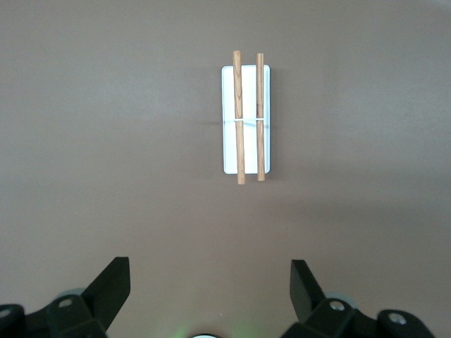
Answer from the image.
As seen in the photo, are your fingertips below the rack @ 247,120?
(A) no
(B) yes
B
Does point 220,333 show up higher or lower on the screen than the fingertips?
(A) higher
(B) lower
B
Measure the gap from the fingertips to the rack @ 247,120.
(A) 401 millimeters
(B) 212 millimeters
A
